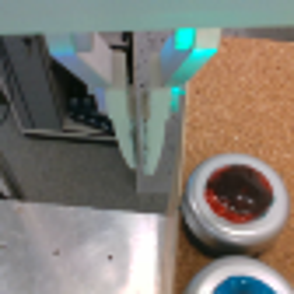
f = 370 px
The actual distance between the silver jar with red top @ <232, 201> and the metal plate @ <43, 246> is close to 0.566 meters.
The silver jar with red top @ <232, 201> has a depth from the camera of 0.231 meters.
